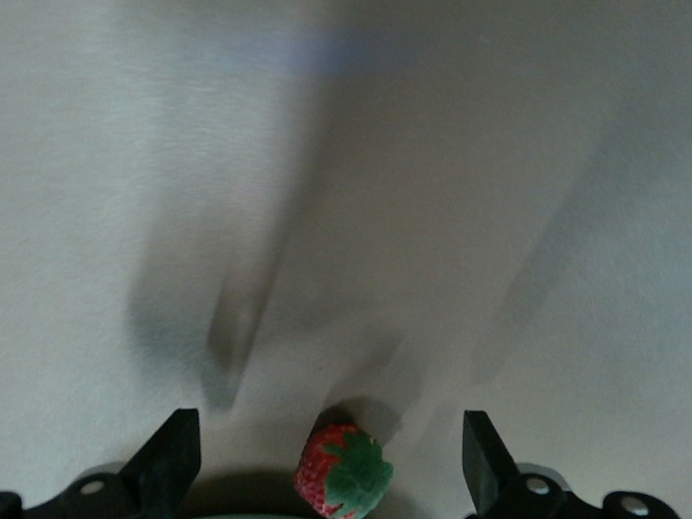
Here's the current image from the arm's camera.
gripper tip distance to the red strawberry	2 centimetres
